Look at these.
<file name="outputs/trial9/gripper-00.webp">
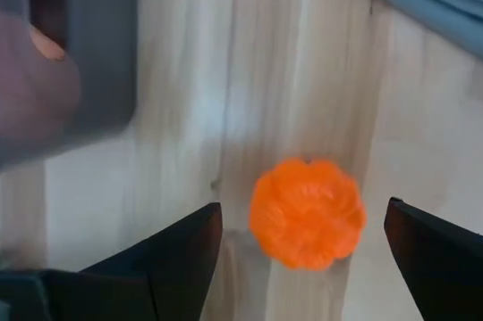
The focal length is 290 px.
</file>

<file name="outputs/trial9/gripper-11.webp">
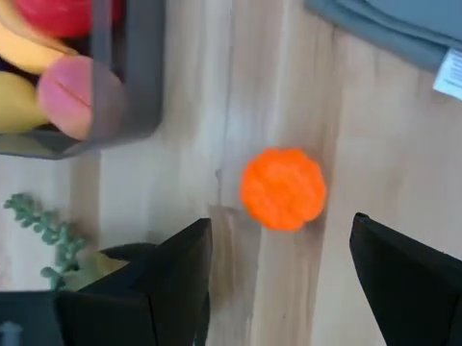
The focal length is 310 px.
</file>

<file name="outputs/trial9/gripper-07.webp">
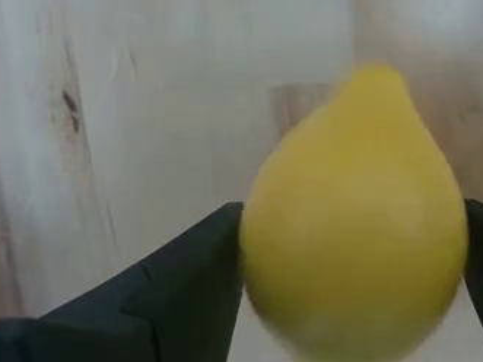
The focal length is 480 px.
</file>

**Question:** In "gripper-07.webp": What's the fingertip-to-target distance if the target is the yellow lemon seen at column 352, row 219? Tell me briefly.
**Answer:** I'd put it at 3.3 cm.

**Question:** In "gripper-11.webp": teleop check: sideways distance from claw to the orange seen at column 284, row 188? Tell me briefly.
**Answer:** 0.9 cm right or so.

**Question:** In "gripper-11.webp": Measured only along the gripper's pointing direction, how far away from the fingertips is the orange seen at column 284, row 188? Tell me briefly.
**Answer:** 6.7 cm or so.

